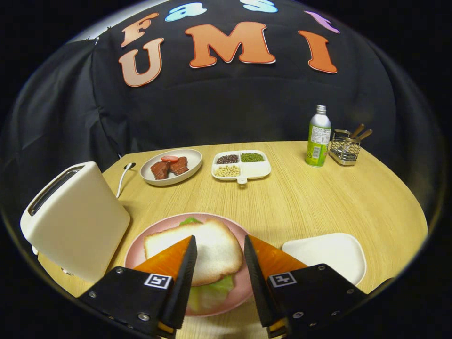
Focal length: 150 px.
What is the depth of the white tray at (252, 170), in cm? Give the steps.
Real size ≈ 17.3 cm
Edge pixels: (212, 166), (270, 166)
Size in pixels = 270 - 212 = 58 px
Depth = focal length · real size / size in pixels = 150 · 17.3 / 58 = 44.7 cm
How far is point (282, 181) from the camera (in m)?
0.383
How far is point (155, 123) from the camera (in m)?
0.764
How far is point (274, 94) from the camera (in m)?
0.560
